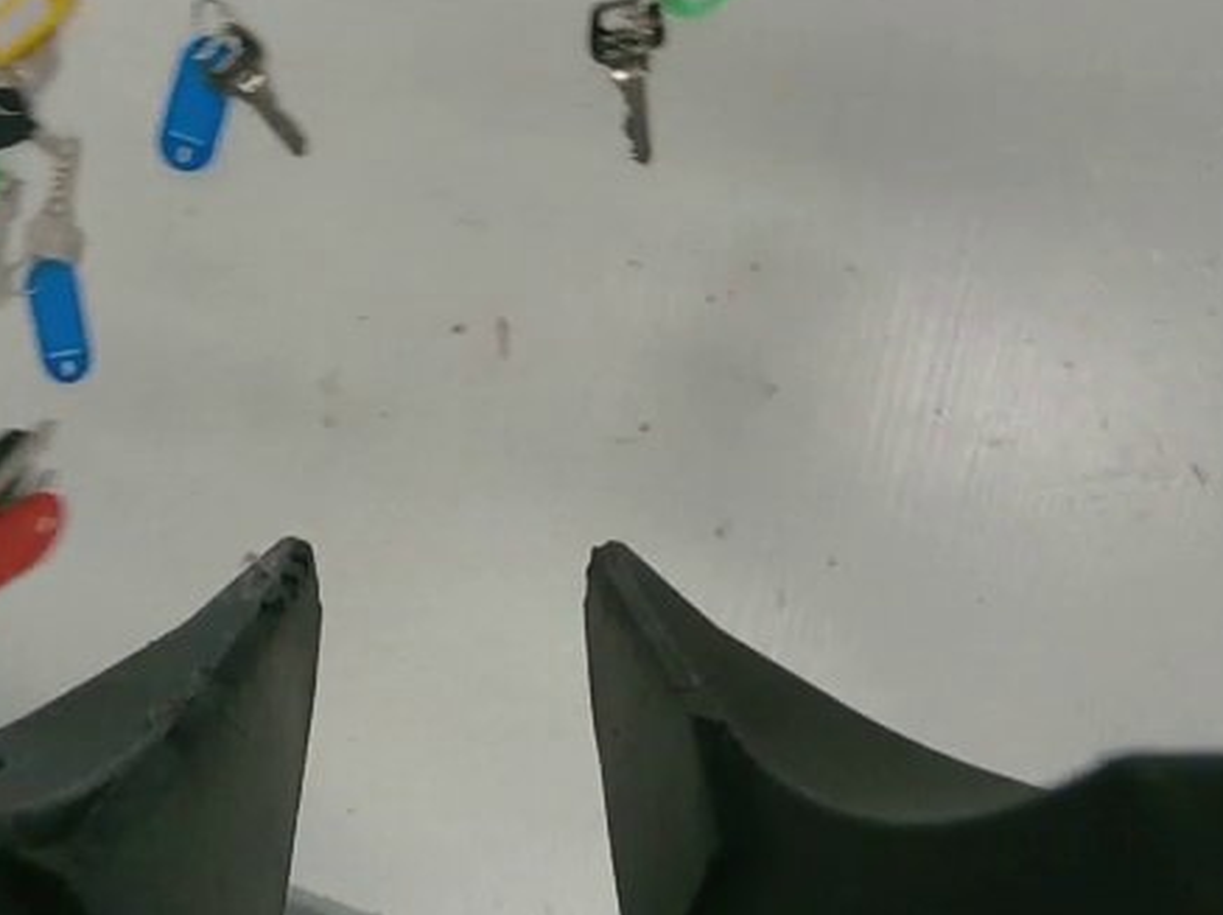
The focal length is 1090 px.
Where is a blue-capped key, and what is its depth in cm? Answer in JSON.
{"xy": [51, 281], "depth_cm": 42.2}
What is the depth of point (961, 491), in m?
0.341
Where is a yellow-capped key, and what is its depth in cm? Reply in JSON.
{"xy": [20, 23], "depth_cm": 40.9}
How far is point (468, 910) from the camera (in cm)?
41.3
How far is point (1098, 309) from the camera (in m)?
0.322
